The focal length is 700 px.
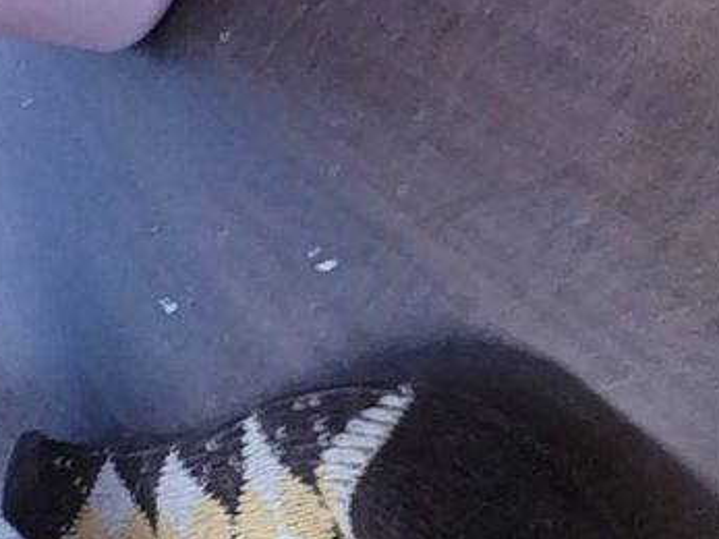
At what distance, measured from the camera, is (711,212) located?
70 millimetres

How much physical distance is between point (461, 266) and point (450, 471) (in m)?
0.027

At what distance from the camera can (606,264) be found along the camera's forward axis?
0.079 m

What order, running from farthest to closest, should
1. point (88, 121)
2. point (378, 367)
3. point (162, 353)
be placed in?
1. point (88, 121)
2. point (162, 353)
3. point (378, 367)

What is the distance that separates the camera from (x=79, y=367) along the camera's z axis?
174mm

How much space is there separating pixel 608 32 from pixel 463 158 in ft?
0.085

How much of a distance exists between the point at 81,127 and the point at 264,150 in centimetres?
8.7

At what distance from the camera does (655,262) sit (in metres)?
0.074

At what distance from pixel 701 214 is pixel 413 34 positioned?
0.051 meters

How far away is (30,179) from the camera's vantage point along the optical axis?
21.1cm

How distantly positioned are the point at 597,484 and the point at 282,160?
0.242 feet

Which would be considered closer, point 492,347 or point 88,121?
point 492,347

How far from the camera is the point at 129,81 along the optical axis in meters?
0.163

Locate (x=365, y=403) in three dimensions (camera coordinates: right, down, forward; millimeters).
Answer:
(1, 18, 95)

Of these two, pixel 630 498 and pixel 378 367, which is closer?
pixel 630 498

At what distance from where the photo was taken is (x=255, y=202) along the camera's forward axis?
12.4 centimetres

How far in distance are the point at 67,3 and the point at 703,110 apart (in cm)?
12.4

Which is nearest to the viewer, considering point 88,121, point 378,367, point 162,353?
point 378,367

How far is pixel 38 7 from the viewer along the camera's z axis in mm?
129

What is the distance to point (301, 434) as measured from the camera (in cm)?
10.2

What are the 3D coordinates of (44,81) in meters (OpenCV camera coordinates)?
(-0.103, -0.060, 0.208)

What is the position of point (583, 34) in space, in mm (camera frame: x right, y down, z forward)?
(28, -29, 81)

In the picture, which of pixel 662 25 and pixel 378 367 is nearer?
pixel 662 25
